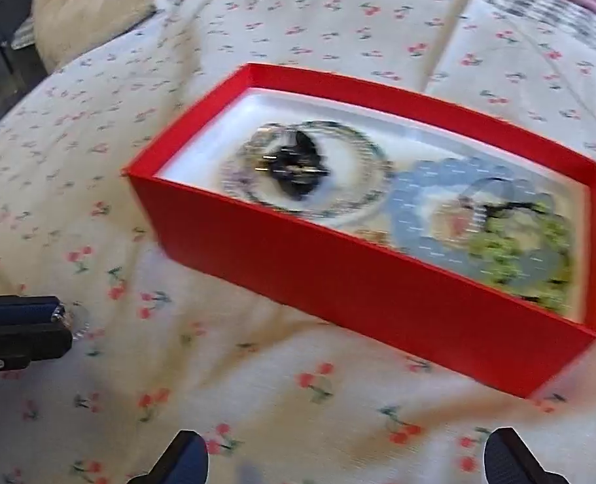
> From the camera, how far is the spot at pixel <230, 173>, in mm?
That's 171 millimeters.
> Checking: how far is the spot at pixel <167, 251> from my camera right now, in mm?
185 millimeters from the camera.
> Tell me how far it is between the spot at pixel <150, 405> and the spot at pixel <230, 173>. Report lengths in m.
About 0.101 meters apart.
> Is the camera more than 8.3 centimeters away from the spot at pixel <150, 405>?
Yes
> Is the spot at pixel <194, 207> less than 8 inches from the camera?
Yes
